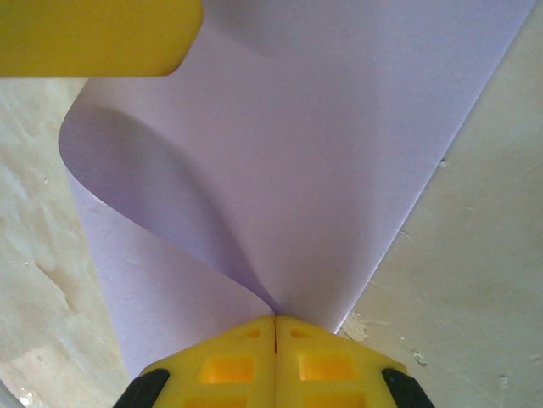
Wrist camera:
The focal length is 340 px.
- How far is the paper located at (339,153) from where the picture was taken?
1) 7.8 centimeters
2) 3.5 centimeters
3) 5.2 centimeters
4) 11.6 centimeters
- 1)
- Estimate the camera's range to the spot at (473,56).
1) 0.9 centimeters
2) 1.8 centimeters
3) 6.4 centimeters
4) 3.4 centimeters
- 3)
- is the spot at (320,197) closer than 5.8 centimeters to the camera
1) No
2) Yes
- 1)
